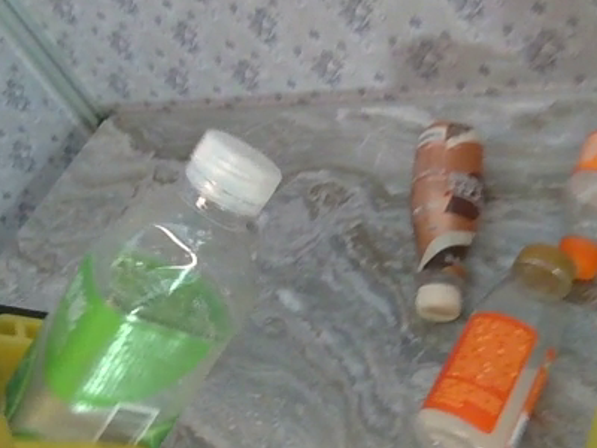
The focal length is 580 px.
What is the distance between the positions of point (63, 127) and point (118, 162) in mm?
173

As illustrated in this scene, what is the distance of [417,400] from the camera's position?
0.414 meters

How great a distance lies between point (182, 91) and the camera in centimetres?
80.1

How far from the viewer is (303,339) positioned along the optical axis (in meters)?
0.483

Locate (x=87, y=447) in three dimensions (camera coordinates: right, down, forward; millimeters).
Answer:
(-77, 81, 211)

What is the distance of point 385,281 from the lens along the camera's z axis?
0.491 m

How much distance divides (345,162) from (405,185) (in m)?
0.080

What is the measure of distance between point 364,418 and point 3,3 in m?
0.713

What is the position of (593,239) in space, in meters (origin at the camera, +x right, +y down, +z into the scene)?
(0.210, 0.011, 0.414)

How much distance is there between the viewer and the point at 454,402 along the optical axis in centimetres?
33.9

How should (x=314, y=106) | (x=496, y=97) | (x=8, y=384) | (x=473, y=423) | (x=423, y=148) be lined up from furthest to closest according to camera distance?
1. (x=314, y=106)
2. (x=496, y=97)
3. (x=423, y=148)
4. (x=473, y=423)
5. (x=8, y=384)

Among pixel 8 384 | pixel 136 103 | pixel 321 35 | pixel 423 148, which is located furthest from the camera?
pixel 136 103

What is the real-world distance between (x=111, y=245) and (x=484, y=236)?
13.91 inches

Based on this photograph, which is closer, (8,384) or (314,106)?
(8,384)

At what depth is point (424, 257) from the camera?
447 mm

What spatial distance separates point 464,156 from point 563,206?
0.286 ft

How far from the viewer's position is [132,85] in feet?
2.734

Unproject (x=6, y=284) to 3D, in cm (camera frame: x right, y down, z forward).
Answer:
(-34.9, 7.2, 69.2)

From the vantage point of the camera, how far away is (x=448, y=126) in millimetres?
487

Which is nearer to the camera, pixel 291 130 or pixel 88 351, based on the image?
pixel 88 351

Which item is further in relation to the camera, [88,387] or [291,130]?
[291,130]

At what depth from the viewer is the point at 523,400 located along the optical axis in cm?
34.2

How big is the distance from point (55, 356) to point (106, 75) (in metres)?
0.709
